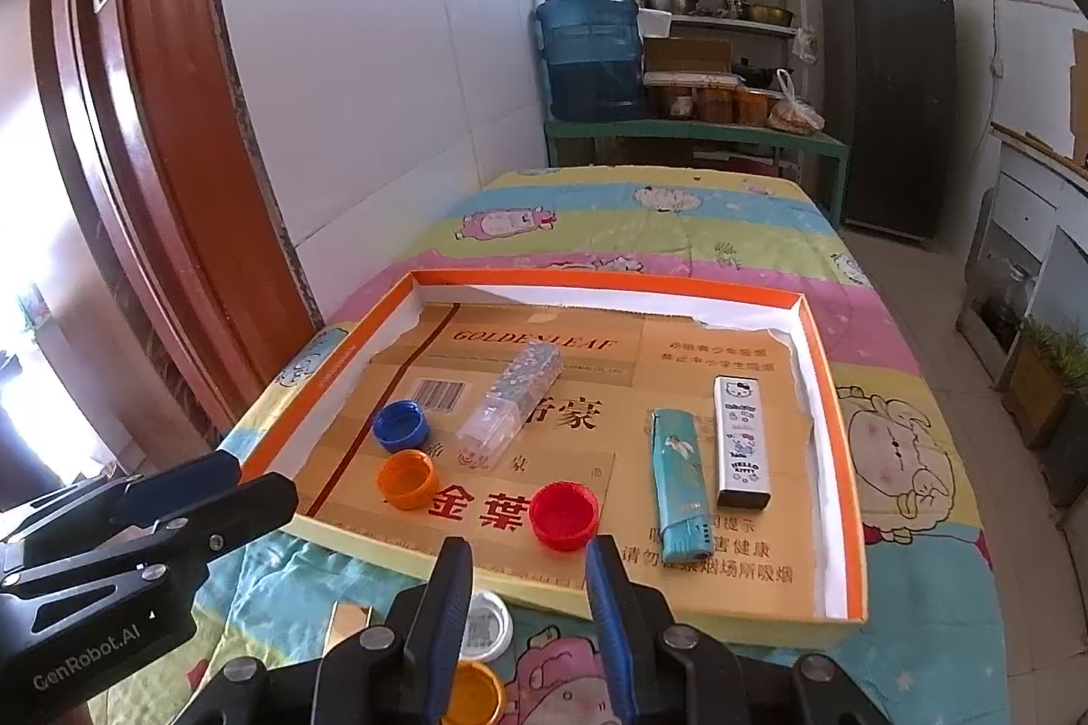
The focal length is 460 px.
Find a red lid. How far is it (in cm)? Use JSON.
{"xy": [564, 510], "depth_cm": 20.8}
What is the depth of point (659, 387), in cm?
26.1
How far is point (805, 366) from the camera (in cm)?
25.1
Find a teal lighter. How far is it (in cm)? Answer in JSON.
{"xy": [685, 521], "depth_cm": 18.7}
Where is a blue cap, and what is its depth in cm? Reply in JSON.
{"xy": [401, 425], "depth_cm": 25.9}
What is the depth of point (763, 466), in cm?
20.0
